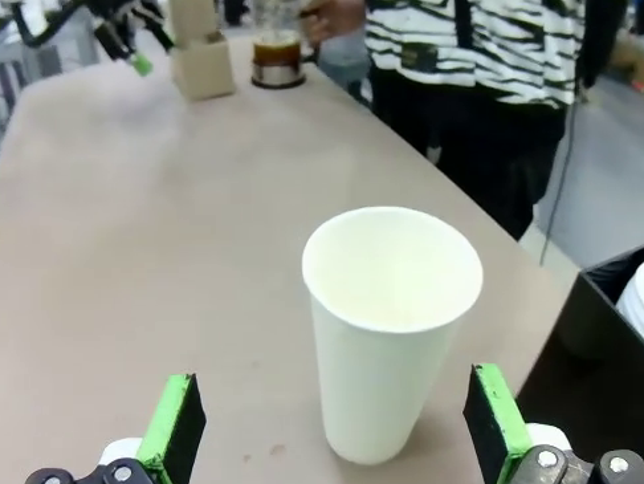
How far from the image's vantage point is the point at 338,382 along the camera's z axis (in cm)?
24.7

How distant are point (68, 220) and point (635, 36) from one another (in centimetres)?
497.6

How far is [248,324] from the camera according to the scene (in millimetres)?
413

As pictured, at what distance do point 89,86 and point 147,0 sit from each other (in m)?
0.302

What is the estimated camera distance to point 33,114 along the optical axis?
0.789 metres

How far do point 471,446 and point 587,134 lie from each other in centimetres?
306.1

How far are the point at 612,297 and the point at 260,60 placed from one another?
692 mm

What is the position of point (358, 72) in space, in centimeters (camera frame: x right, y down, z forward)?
(19.6, -89.5, 244.6)

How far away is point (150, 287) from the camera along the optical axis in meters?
0.447

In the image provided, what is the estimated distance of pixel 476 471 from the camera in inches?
11.95

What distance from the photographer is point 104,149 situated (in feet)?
2.186

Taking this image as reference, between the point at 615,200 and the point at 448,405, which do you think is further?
the point at 615,200

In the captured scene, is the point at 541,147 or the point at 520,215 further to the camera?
the point at 520,215

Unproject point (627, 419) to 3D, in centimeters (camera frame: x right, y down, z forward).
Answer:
(18.1, 10.2, 23.1)

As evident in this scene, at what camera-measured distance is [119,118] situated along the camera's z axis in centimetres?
74.6

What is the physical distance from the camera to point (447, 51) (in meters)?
0.593

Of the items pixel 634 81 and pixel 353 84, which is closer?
pixel 353 84

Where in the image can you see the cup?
(392,328)
